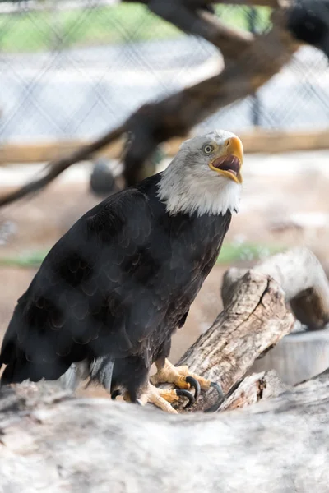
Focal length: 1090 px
check: width of the weathered log at (239, 334) < 0.86 ft? Write 1 for yes and 0 for no.
Answer:
1
Where along the depth axis is the weathered log at (239, 334), counting from the camera, in feet? Digits only.
Answer:
7.9
